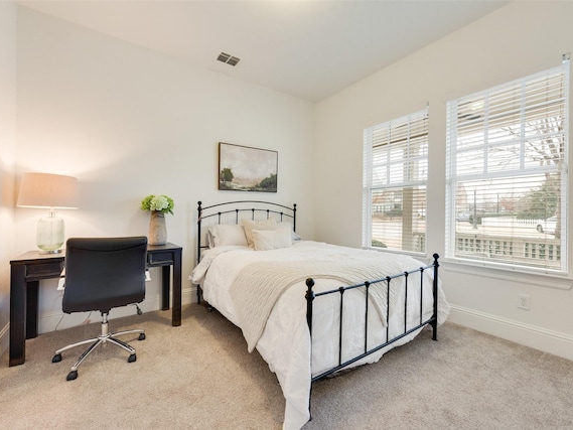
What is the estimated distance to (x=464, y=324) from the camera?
2.64 metres

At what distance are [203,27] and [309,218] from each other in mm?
2894

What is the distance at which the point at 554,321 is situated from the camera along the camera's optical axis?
2140 mm

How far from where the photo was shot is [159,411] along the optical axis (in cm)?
146

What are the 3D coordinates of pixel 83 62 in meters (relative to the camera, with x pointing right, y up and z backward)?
(-2.07, 1.55, -2.63)

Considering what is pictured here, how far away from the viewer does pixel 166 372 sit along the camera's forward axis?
1.82 m

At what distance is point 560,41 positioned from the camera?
2133 millimetres

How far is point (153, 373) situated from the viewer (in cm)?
181

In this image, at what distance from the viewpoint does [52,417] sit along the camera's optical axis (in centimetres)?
140

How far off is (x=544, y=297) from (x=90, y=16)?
4.80m

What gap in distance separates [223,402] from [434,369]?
1481 millimetres

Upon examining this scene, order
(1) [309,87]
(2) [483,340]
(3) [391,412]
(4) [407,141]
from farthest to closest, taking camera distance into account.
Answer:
1. (1) [309,87]
2. (4) [407,141]
3. (2) [483,340]
4. (3) [391,412]

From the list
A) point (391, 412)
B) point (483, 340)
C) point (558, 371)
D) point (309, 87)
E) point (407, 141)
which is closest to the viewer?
point (391, 412)

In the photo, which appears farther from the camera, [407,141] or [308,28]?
[407,141]

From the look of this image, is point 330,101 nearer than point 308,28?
No

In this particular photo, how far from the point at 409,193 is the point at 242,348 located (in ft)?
8.34

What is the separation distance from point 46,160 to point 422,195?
393cm

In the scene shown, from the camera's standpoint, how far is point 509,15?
2.38 meters

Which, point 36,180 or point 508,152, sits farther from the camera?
point 508,152

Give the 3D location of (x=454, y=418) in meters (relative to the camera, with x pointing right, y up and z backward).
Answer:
(0.91, -1.11, -1.43)

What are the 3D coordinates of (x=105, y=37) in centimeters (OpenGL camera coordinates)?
(-192, 188, -274)

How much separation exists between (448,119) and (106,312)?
3.67 meters

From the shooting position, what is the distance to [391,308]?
6.41ft
